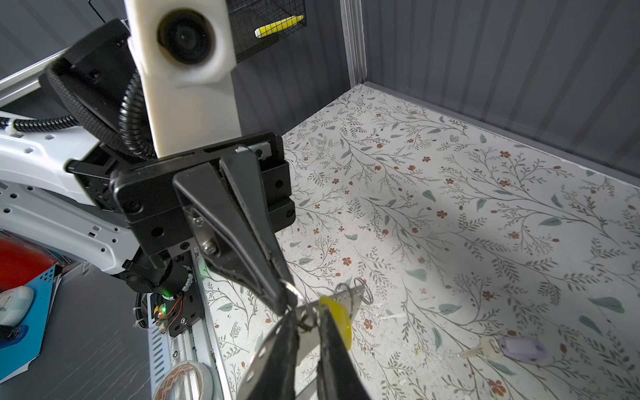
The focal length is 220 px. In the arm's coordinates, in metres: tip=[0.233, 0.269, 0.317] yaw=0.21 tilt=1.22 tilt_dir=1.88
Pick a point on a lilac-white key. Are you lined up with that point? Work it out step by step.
Lilac-white key: at (519, 348)
Spot straight below the gripper: (311, 324)
Gap right in the image: about 0.202 m
Gap up in the image: about 0.037 m, ignoring height (the point only appears below the landing spot because of the viewpoint)
Image right, in the arm's axes = (cos(yaw), sin(yaw)) = (cos(0.21), sin(0.21)) = (0.978, 0.208)
Image up, in the arm's axes = (-sin(yaw), cos(yaw)) = (-0.208, 0.978)
Move = gap right * image right + gap up * image up = 0.202 * (0.978, 0.208) + 0.037 * (-0.208, 0.978) = (0.190, 0.078) m
New position = tip + move = (0.233, 0.269) + (0.190, 0.078) = (0.423, 0.347) m
Distance to move = sqrt(0.190^2 + 0.078^2) = 0.205 m
Lined up (within 0.02 m)? 0.205 >= 0.02, so no
